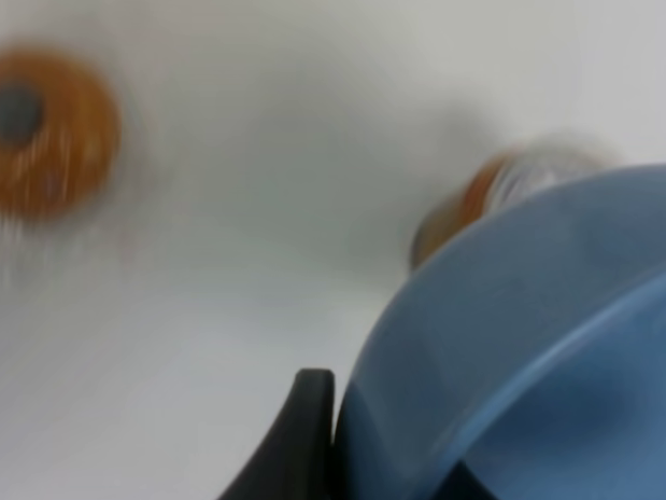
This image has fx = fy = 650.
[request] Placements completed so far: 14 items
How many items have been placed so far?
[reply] A total of 14 items have been placed so far.
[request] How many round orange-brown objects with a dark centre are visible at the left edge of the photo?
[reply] Only one
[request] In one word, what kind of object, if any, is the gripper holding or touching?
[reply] Bowl
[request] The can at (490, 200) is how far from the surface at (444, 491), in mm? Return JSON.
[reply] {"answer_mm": 161}
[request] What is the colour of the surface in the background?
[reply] The surface in the background is white.
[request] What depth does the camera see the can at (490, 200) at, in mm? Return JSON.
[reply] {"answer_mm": 235}
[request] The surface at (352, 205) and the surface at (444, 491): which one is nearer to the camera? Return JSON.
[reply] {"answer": "surface at (444, 491)"}
